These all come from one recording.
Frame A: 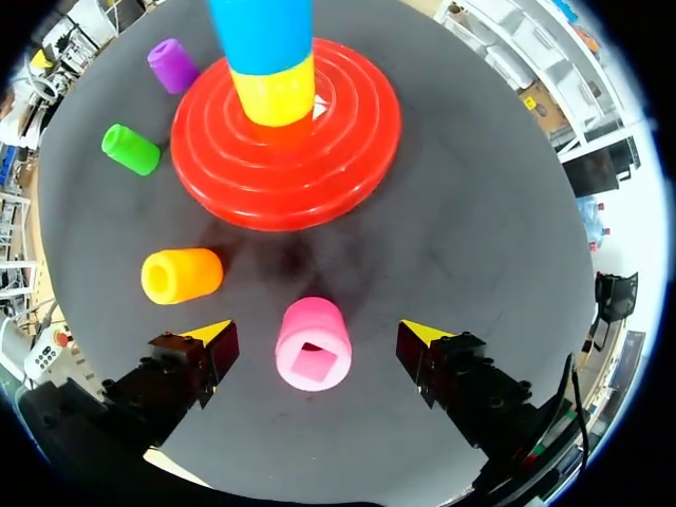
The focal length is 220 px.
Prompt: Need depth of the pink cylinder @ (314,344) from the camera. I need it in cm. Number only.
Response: 8.6

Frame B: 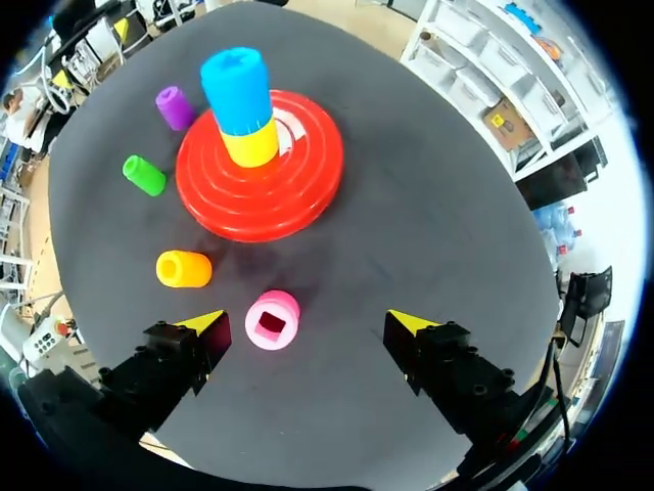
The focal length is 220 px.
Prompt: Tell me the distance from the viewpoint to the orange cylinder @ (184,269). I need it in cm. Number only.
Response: 13.4

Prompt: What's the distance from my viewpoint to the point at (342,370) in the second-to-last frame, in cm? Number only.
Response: 8.6

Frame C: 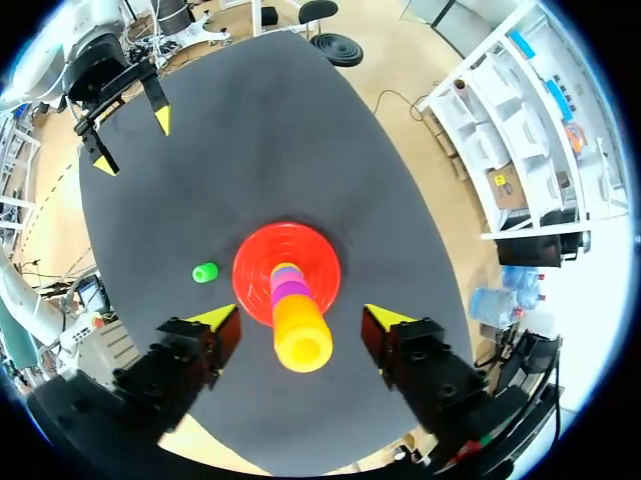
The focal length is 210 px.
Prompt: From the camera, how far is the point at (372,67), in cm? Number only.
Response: 120.4

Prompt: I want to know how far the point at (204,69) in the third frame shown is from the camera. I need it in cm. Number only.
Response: 33.5

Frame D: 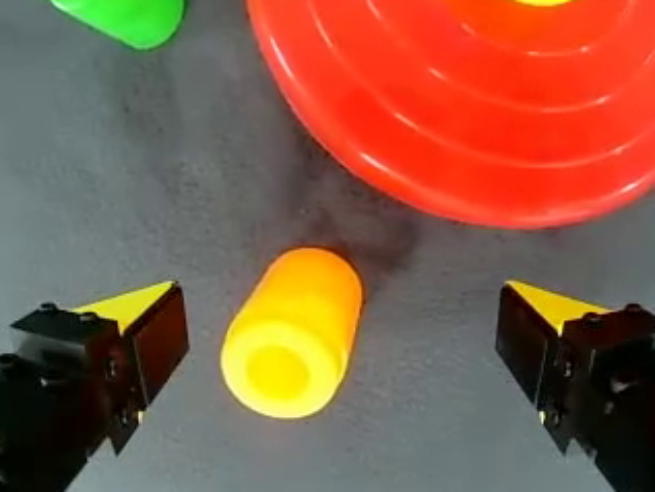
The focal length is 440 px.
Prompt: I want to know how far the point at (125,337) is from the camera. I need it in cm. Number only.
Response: 8.2

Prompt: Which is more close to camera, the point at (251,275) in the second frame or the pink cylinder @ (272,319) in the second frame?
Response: pink cylinder @ (272,319) in the second frame

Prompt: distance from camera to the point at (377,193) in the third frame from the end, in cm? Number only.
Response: 20.4

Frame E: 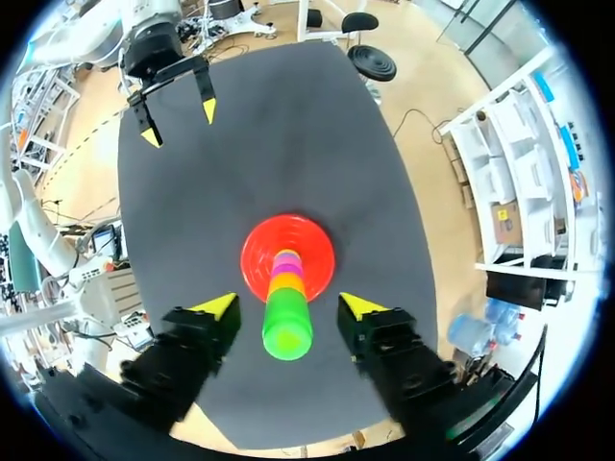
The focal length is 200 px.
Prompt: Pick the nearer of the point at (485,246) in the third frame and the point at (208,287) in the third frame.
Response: point at (208,287) in the third frame

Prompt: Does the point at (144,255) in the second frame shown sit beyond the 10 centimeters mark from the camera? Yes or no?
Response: yes

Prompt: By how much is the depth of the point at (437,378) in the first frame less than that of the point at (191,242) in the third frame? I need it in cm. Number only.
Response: 25.9

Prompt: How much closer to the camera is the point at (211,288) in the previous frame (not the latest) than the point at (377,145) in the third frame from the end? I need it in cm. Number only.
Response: 22.2

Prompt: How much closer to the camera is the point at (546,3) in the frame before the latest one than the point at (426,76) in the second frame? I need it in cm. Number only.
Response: 88.0

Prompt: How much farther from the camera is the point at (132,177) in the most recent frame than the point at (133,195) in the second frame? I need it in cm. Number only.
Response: 19.1

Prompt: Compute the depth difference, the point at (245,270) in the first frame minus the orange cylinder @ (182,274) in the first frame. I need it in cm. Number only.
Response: 4.6

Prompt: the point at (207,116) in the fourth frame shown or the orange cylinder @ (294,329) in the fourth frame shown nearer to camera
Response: orange cylinder @ (294,329) in the fourth frame shown

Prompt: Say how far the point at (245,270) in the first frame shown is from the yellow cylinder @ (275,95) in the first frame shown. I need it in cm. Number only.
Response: 10.6

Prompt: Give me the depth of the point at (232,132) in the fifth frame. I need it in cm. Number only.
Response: 38.7

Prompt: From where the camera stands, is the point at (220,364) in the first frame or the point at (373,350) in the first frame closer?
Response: point at (220,364) in the first frame

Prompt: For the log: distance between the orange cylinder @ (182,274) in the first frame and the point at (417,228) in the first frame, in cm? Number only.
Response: 14.5

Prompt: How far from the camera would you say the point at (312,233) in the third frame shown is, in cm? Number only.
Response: 32.3

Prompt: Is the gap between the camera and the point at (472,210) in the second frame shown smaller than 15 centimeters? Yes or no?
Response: no

